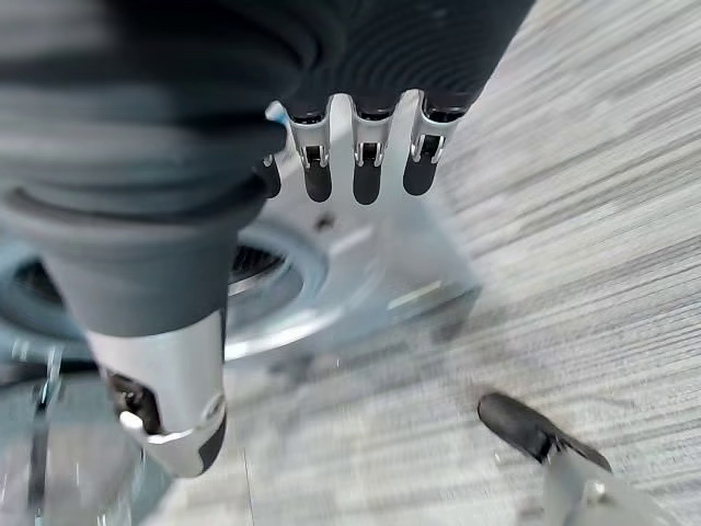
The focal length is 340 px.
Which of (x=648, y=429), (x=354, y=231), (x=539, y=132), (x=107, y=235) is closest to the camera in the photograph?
(x=107, y=235)

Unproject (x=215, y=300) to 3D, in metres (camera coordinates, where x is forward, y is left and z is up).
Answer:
(0.073, 0.025, -0.004)

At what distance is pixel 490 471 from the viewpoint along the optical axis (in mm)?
585

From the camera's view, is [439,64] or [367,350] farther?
[367,350]

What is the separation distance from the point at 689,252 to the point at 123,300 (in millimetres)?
760

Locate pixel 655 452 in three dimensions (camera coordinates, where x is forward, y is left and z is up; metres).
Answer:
(0.498, -0.469, -0.251)

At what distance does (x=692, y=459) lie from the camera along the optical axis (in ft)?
1.563

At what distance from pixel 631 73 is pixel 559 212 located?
0.294m

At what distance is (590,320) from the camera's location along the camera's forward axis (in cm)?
57.0

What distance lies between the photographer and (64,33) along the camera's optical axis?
1.40 inches

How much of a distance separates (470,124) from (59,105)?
83.9 centimetres

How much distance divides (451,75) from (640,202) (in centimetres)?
70.6

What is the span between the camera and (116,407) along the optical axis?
9.0cm

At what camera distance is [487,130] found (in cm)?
72.5

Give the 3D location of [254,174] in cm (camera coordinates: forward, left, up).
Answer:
(6.2, 1.4, 1.9)

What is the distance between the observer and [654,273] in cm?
54.9

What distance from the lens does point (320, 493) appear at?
0.705 metres

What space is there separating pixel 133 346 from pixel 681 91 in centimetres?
89.7

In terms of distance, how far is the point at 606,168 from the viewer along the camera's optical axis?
613mm

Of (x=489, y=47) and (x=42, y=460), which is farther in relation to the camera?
(x=42, y=460)

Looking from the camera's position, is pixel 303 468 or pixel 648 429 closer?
pixel 648 429

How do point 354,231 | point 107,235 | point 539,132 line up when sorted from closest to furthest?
point 107,235
point 354,231
point 539,132

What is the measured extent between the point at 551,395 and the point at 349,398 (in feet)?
1.175
